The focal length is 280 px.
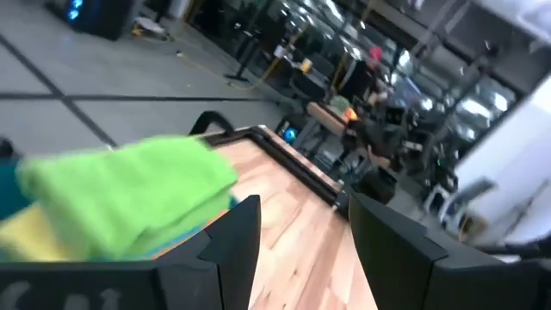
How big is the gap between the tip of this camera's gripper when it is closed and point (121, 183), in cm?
19.6

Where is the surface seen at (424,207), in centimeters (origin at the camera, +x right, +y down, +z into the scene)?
(183.7, 63.1, 349.3)

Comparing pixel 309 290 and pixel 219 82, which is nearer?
pixel 309 290

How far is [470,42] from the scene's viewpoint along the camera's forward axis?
3.579 m

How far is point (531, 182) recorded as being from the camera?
344.5cm

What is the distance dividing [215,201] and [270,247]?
0.627 ft

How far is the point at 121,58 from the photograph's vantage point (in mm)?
2870

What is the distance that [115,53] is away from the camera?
2885 millimetres

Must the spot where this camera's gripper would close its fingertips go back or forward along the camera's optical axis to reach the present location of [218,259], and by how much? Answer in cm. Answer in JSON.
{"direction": "back", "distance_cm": 5.1}

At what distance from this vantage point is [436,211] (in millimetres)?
3413

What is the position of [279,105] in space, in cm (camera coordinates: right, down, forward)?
(1.8, -78.2, 417.6)

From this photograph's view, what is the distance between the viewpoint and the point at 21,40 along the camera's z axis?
2.088 m

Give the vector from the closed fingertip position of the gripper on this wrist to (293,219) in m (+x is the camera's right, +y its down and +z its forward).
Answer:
(0.022, 0.110, 0.480)

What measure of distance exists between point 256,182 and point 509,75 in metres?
4.245

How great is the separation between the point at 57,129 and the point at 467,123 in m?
4.274

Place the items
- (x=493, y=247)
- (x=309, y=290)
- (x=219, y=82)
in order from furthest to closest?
(x=219, y=82) > (x=493, y=247) > (x=309, y=290)

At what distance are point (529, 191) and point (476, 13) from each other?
2.353m

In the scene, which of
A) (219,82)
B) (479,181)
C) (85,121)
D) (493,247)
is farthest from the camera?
(219,82)

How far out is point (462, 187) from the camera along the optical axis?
3.604 m

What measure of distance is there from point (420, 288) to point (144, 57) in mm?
3810

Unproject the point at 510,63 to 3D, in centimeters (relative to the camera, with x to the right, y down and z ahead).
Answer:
(291.5, -118.4, 345.3)

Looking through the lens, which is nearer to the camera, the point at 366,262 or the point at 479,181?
the point at 366,262

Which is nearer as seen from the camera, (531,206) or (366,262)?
(366,262)

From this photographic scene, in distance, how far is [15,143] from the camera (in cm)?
138.3

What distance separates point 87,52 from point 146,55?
34.18 inches

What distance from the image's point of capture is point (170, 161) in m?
0.308

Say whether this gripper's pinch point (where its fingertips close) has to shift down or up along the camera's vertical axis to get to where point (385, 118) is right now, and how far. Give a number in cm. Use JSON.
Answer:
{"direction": "up", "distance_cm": 10.3}
